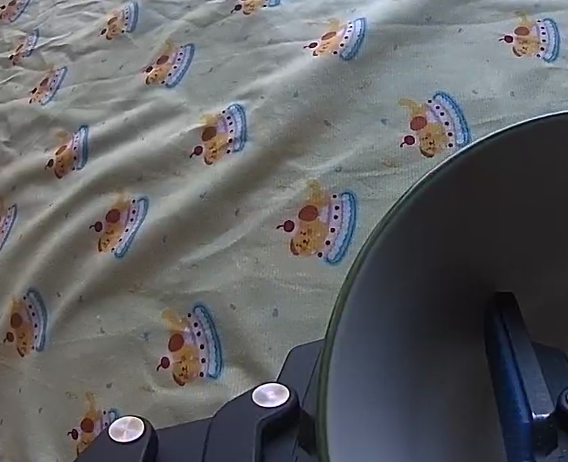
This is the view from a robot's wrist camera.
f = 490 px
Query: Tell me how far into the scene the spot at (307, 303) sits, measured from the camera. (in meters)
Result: About 0.220 m.
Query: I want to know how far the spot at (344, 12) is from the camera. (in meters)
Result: About 0.282 m.
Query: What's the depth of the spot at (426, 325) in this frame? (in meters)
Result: About 0.090 m.
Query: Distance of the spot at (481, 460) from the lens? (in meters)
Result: About 0.092 m.
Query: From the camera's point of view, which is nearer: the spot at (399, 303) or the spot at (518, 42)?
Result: The spot at (399, 303).
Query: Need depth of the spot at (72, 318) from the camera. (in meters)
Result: About 0.254 m.
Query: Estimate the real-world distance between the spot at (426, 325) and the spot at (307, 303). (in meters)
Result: About 0.132 m.
